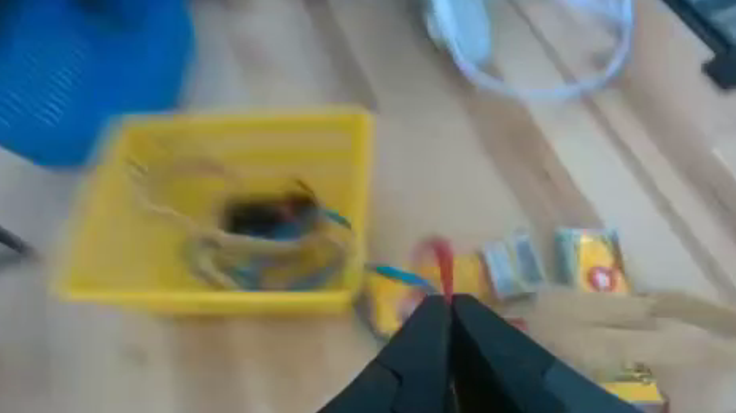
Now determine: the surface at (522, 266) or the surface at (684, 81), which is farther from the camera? The surface at (684, 81).
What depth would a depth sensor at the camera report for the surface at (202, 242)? 31.4 centimeters.
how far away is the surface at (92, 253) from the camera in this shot 27.8 centimeters.
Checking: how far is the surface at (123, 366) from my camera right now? 29.3 centimeters.
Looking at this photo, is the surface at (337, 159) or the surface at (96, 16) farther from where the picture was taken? The surface at (96, 16).
